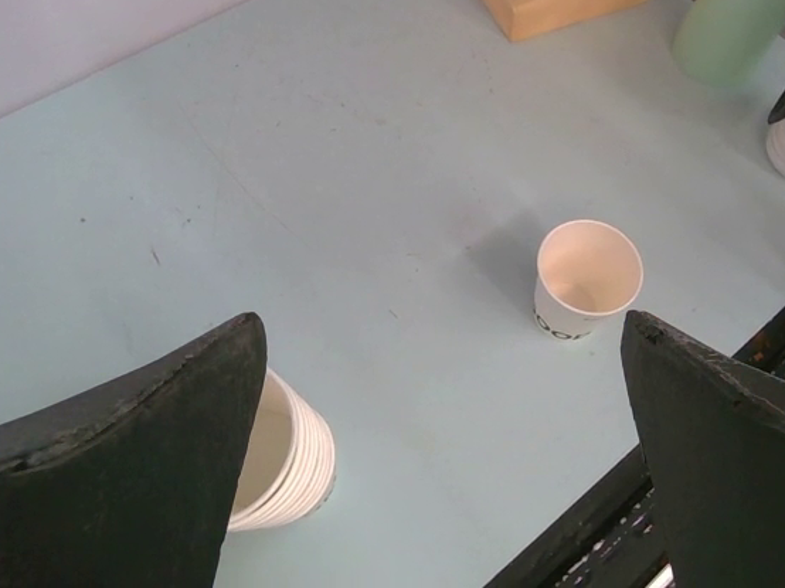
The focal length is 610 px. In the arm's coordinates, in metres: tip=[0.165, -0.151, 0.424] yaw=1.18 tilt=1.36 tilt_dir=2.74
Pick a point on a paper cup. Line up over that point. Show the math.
Paper cup: pixel (590, 262)
Spot straight below the gripper: (433, 494)
Offset right in the picture ~ 0.143 m
Offset up in the picture ~ 0.196 m
Picture right, in the arm's axes = (cos(yaw), sin(yaw)) = (cos(1.18), sin(1.18)) = (0.381, 0.925)
Picture up, in the arm's axes = (-sin(yaw), cos(yaw)) = (-0.925, 0.381)
Move = offset right * picture right + offset up * picture up = 0.143 * (0.381, 0.925) + 0.196 * (-0.925, 0.381) = (-0.127, 0.207) m
New position = tip + move = (0.165, -0.151) + (-0.127, 0.207) = (0.038, 0.056) m
Distance to move = sqrt((-0.127)**2 + 0.207**2) = 0.243 m
Already lined up (within 0.02 m)? 0.243 >= 0.02, so no
